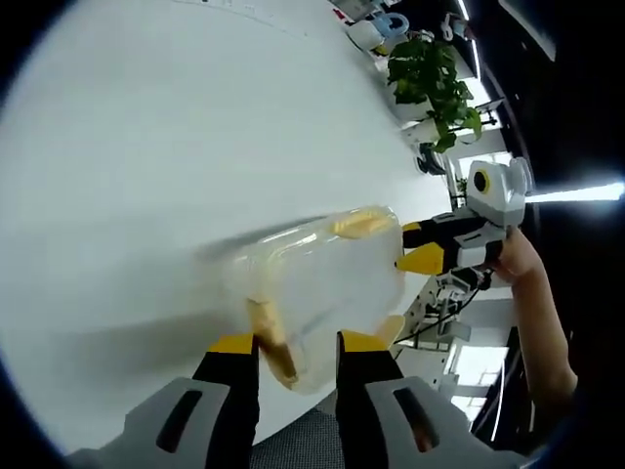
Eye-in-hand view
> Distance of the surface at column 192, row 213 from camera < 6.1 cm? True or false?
false
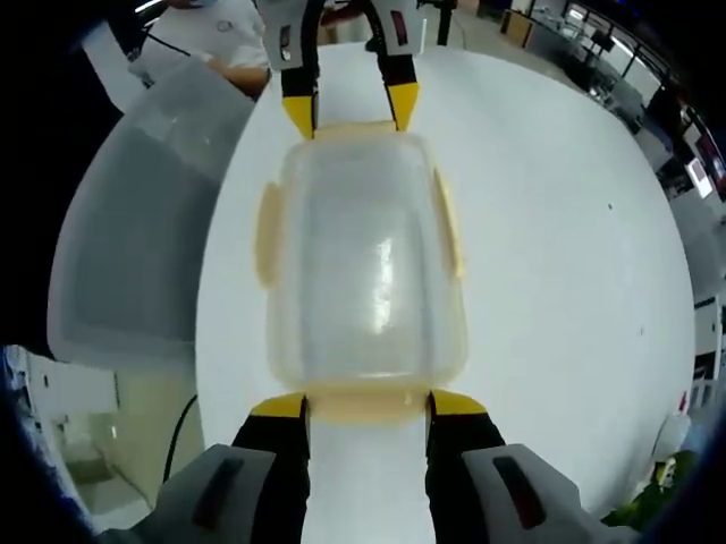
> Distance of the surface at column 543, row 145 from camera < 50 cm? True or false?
true
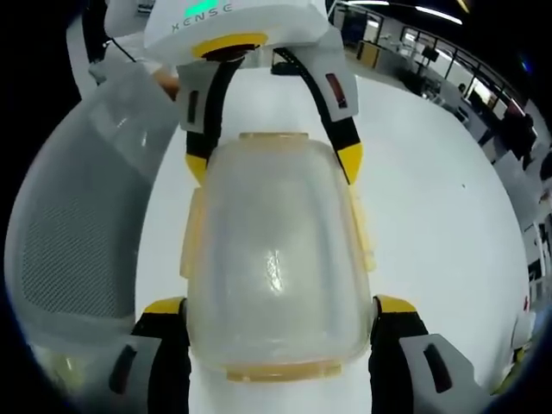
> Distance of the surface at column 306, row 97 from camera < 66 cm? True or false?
true
